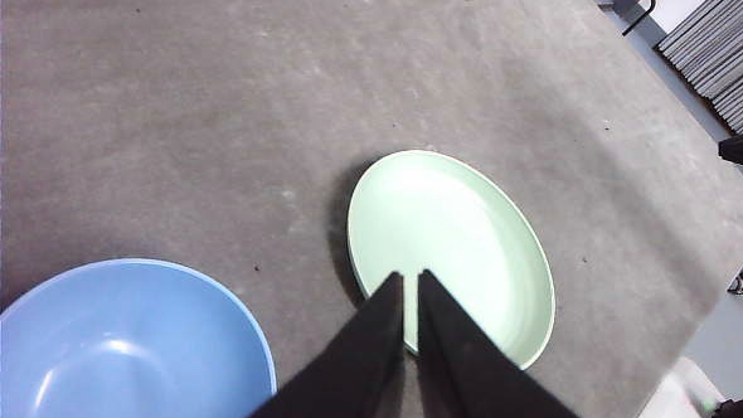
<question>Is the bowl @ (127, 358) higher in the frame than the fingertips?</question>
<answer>no</answer>
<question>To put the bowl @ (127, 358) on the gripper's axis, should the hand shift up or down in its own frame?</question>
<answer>down</answer>
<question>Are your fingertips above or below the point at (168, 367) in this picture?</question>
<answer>above</answer>
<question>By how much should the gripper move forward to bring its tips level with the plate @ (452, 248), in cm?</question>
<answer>roughly 33.0 cm</answer>
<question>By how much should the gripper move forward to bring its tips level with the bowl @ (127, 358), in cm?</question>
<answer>roughly 15.5 cm</answer>
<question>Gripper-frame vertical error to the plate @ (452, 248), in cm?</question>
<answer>down: 18.3 cm</answer>
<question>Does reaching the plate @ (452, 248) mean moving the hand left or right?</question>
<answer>right</answer>
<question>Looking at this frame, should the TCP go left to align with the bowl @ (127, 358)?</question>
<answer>yes</answer>
